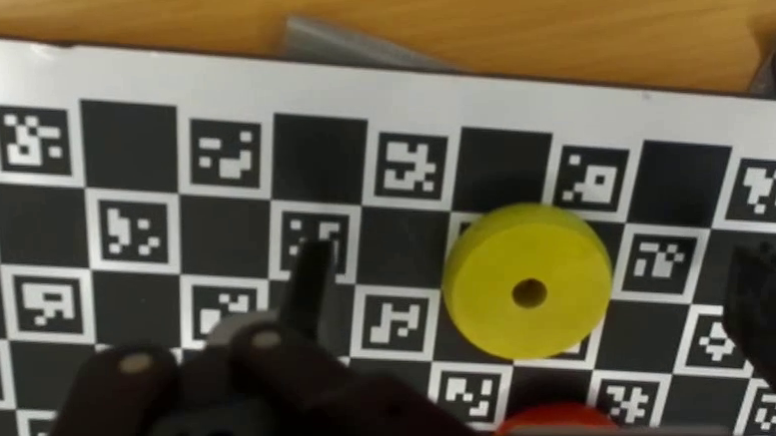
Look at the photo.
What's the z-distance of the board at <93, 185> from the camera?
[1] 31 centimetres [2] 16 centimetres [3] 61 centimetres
[2] 16 centimetres
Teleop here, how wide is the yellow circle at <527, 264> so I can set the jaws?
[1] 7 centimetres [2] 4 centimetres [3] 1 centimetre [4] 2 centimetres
[2] 4 centimetres
